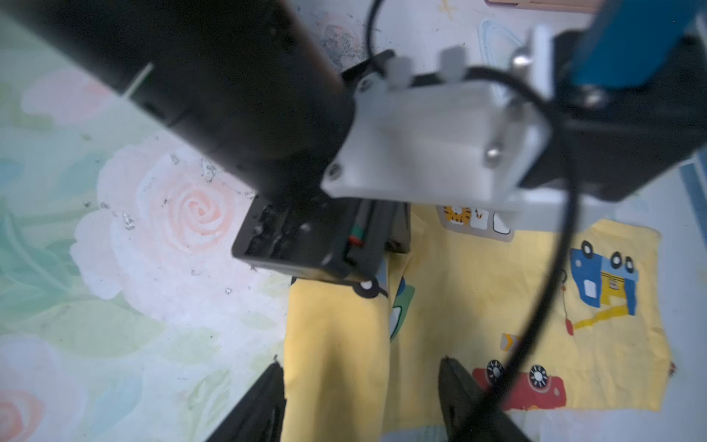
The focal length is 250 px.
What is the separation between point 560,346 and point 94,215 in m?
0.387

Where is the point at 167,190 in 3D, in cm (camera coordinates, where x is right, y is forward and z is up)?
(-12.7, 16.6, 2.4)

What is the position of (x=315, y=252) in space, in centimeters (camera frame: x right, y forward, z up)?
(-1.5, 9.4, -0.9)

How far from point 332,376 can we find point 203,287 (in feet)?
0.327

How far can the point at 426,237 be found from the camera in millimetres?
213

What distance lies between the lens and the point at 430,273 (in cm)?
20.9

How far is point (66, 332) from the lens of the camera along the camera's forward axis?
5.58 inches

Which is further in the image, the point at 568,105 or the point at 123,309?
the point at 123,309

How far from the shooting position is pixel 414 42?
247mm

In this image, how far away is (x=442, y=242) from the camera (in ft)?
0.712

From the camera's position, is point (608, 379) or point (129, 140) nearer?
point (129, 140)

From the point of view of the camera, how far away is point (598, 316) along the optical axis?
25.9 cm

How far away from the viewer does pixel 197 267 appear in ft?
0.541

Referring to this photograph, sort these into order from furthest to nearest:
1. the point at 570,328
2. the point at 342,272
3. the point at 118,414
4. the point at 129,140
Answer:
1. the point at 570,328
2. the point at 129,140
3. the point at 118,414
4. the point at 342,272

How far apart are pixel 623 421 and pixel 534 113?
0.361 metres

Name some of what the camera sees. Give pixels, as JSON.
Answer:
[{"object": "soft roll", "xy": [336, 344]}]

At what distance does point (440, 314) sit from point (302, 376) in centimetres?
12.0

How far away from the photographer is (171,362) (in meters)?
0.153
